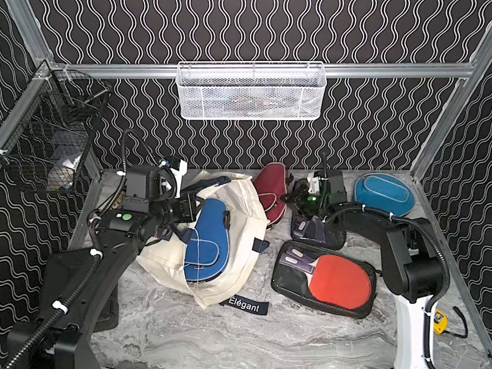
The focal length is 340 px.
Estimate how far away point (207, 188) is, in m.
0.817
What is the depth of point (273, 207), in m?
0.995
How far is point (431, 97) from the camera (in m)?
1.035
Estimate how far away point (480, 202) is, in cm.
92.7
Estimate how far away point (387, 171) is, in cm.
127.3
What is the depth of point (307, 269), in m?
0.943
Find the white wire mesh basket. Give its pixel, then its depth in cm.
(250, 90), 129.8 cm
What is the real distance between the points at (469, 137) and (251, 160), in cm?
68.3
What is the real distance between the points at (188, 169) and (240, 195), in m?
0.232
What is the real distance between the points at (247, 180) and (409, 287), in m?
0.448
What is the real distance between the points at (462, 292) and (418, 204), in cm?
30.3
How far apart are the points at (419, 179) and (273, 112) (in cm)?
70.1
